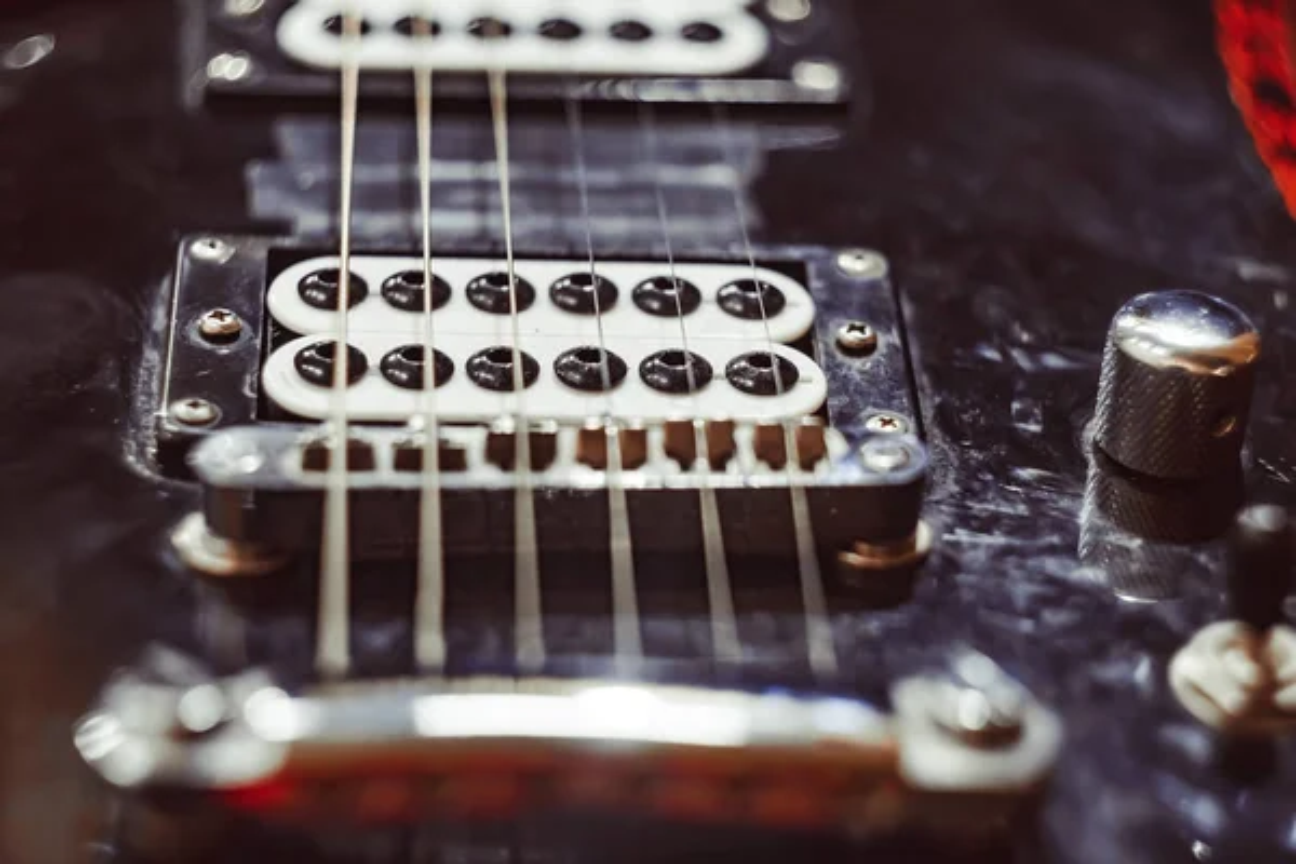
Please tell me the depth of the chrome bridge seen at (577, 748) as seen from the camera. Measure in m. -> Roughly 0.268 metres.
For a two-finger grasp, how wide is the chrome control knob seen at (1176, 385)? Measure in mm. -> I'd say 17 millimetres.
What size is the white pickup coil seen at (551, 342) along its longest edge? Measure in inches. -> Maybe 2.5 inches.
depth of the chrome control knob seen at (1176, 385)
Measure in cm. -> That's 31.5 centimetres.
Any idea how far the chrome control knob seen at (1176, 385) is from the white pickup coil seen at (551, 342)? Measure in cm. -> Straight line: 7.3 centimetres.
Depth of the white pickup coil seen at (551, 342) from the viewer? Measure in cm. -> I'd say 33.1 centimetres.
